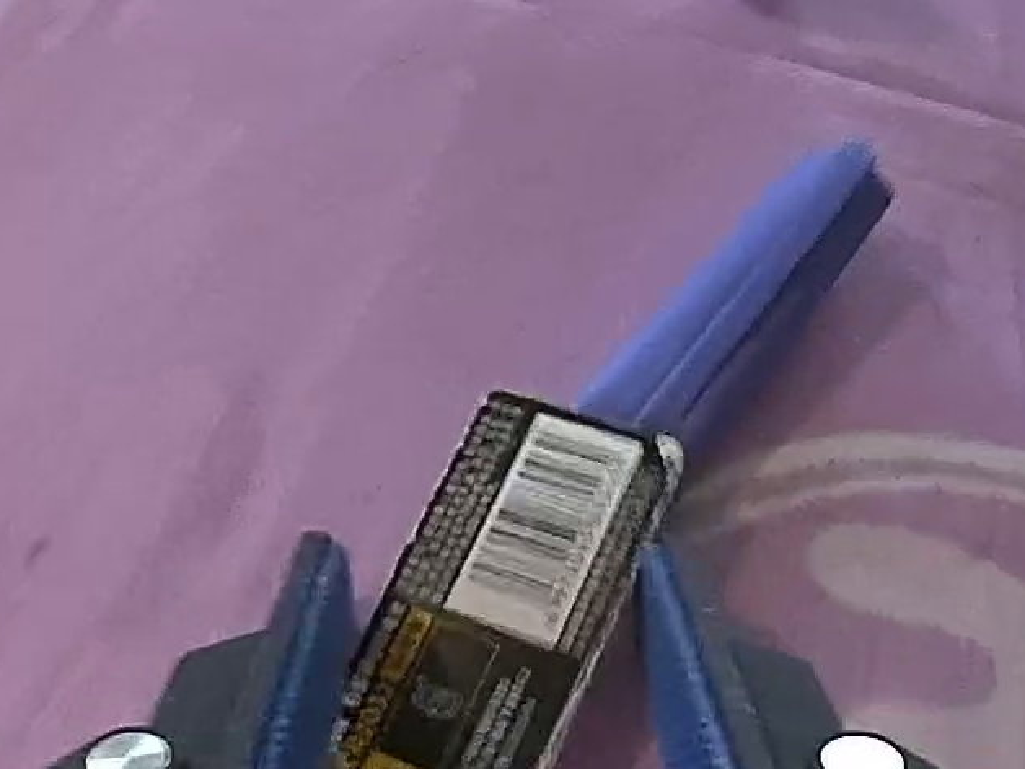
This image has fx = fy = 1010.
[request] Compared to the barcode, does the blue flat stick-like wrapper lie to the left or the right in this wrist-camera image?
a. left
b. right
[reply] b.
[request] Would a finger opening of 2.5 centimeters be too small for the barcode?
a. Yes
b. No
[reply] b.
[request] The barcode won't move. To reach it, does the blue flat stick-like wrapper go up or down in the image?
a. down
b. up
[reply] a.
